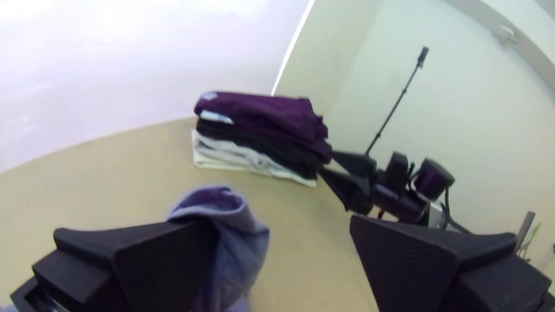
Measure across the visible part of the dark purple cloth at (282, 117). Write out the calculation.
Actual size: about 31.3 cm
Endpoints: (212, 92), (327, 134)
Size in pixels = sqrt((327 - 212)^2 + (134 - 92)^2) = 122 px
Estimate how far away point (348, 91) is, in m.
1.852
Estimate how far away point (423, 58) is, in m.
0.952
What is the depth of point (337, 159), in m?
0.449
